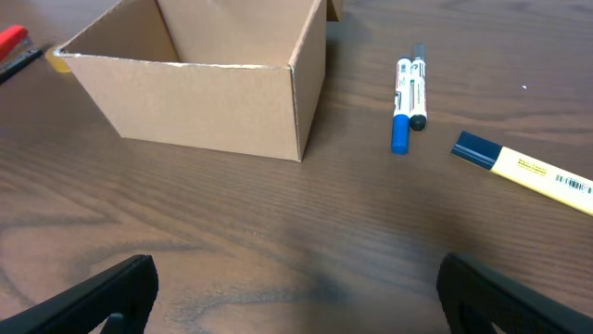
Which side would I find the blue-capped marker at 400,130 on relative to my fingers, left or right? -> right
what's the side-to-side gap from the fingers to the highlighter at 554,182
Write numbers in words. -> right by one hundred ninety-eight millimetres
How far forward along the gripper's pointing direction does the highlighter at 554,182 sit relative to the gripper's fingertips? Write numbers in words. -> one hundred thirty-one millimetres
